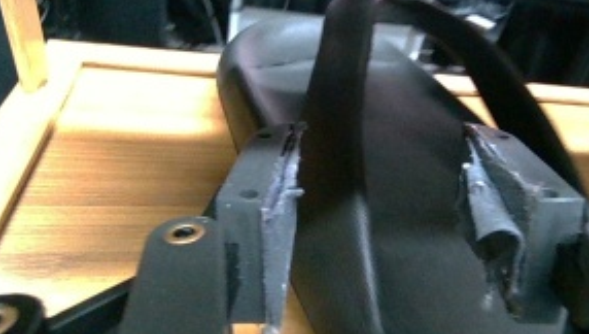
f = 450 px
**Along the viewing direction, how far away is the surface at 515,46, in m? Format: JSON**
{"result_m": 1.439}

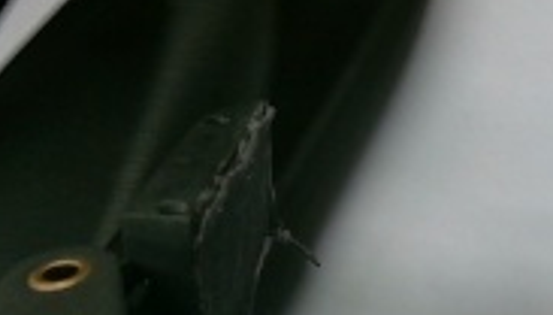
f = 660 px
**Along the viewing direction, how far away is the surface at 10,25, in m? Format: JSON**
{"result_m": 0.263}

